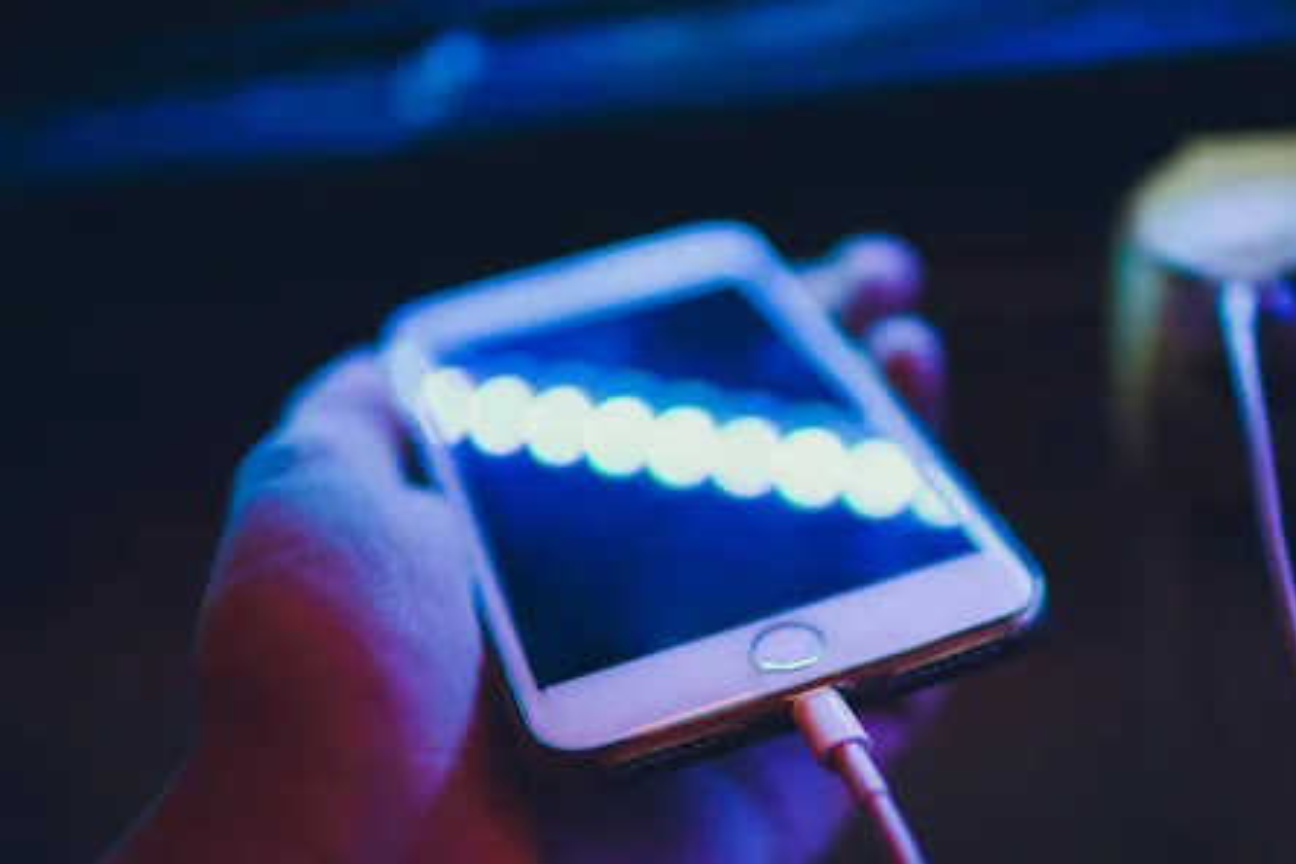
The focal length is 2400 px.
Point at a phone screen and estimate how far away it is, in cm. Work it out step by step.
Pixel: (675, 477)
Edge pixels: (436, 436), (961, 523)
Size in the image = √((961 - 436)² + (523 - 436)²) = 532 px
Physical size ≈ 8.2 cm
Distance from the camera = focal length · physical size / size in the image = 2400 · 8.2 / 532 = 37.0 cm
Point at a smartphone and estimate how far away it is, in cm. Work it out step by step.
Pixel: (693, 500)
Edge pixels: (395, 319), (973, 664)
Size in the image = √((973 - 395)² + (664 - 319)²) = 673 px
Physical size ≈ 10.2 cm
Distance from the camera = focal length · physical size / size in the image = 2400 · 10.2 / 673 = 36.4 cm
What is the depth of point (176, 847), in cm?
33.2
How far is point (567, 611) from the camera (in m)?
0.351
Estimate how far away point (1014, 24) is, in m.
0.408
